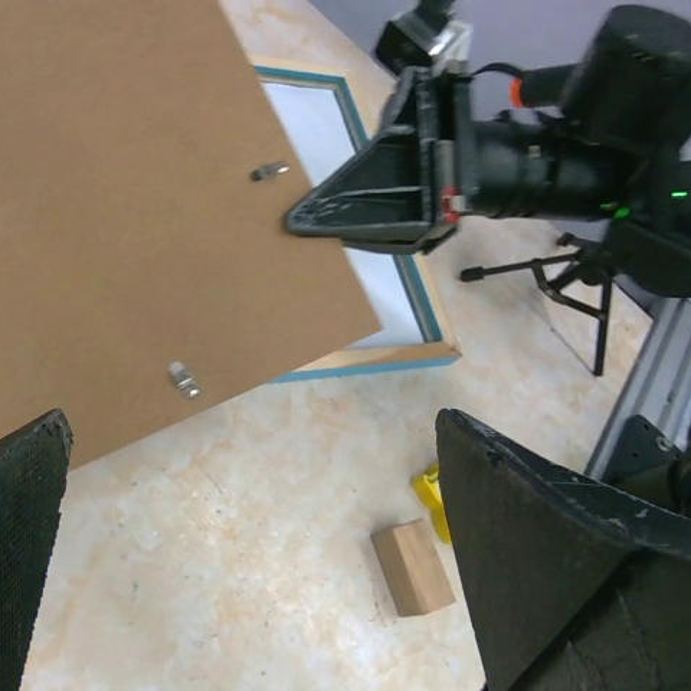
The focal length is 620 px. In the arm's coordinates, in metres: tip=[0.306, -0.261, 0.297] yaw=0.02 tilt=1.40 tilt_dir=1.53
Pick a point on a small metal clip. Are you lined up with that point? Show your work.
Small metal clip: pixel (182, 377)
Spot straight below the gripper: (106, 590)
Gap right in the picture ≈ 0.016 m
Gap up in the picture ≈ 0.094 m
Picture right, in the arm's axes = (cos(yaw), sin(yaw)) = (cos(0.02), sin(0.02)) = (1.000, 0.020)
Picture up, in the arm's axes = (-sin(yaw), cos(yaw)) = (-0.020, 1.000)
Move = gap right × picture right + gap up × picture up = 0.016 × (1.000, 0.020) + 0.094 × (-0.020, 1.000) = (0.014, 0.094) m
Goal = tip + move = (0.306, -0.261) + (0.014, 0.094) = (0.320, -0.167) m
Length of the move = √(0.014² + 0.094²) = 0.095 m
Lined up (within 0.02 m)? 0.095 ≥ 0.02, so no
